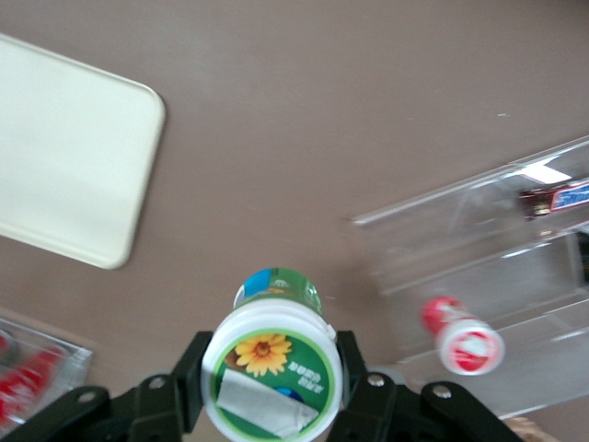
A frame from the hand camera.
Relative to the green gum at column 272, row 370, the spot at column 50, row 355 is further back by 16.2in.
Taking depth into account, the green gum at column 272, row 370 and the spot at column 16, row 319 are 23.6in apart.
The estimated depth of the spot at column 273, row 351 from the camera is 5.1in.
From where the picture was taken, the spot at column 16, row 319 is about 21.3in away.
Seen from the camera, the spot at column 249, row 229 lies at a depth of 20.1in.
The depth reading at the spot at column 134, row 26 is 18.4in.
